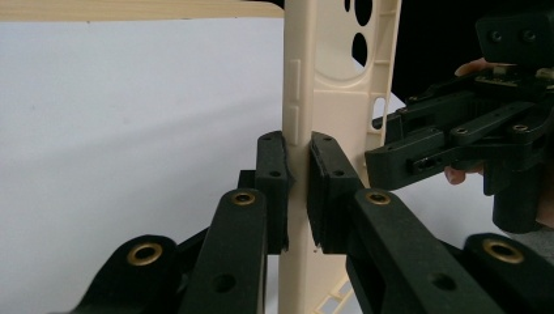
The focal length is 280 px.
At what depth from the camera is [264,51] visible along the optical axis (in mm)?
405

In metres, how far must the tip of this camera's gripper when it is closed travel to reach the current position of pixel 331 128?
0.025

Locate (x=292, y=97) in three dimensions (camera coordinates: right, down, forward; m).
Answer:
(0.005, -0.019, 0.093)

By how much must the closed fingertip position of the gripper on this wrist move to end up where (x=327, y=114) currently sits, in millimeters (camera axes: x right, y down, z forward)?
(12, -20, 9)

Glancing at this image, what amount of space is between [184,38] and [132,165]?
199mm

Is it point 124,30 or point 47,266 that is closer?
point 47,266

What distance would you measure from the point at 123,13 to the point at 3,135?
0.799ft

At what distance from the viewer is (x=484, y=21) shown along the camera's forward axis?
0.192 meters

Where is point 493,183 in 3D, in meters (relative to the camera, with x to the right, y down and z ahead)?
(0.132, 0.016, 0.172)

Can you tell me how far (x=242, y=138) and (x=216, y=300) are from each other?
24.1 cm

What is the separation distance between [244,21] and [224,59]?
123mm

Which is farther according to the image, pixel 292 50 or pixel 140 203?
pixel 140 203

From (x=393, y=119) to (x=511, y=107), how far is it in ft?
0.218

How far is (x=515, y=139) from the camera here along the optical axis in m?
0.153

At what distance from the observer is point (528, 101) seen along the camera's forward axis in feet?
0.556

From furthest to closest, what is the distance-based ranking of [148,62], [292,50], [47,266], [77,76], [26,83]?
1. [148,62]
2. [77,76]
3. [26,83]
4. [47,266]
5. [292,50]

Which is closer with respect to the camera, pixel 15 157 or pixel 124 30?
pixel 15 157

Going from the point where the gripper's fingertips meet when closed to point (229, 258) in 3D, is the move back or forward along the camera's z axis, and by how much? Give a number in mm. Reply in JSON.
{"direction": "back", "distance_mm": 58}

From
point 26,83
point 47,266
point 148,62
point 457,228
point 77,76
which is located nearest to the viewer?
point 47,266

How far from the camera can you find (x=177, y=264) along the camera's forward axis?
6.1 cm

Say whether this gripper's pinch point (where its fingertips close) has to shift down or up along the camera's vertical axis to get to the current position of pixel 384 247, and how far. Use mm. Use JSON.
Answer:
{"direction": "down", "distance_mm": 16}

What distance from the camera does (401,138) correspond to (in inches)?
7.45

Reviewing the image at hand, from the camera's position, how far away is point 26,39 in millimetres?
250

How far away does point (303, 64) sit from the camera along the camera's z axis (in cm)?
9.1

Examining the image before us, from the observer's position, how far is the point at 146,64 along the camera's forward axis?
292mm

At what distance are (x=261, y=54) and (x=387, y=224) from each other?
37.1 cm

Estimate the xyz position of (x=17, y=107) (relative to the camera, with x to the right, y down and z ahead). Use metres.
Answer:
(-0.192, -0.036, 0.208)
